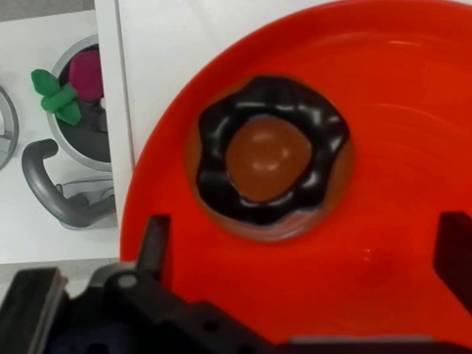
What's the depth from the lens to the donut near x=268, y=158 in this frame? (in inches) 7 inches.
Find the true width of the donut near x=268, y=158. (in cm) 6 centimetres.
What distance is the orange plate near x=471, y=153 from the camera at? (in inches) 7 inches.
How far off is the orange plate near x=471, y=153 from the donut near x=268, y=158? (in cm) 8 centimetres.
